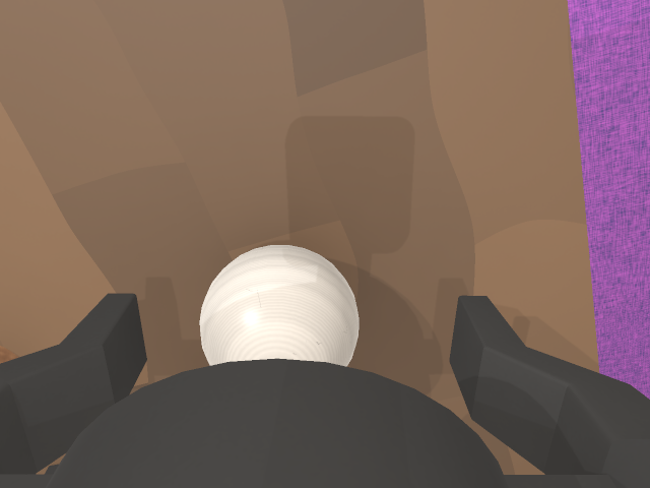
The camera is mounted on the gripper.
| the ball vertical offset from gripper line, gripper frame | 1.3 cm up |
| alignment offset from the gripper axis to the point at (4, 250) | 8.8 cm to the left / 1.2 cm up |
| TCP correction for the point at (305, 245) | 0.1 cm to the right / 1.2 cm up |
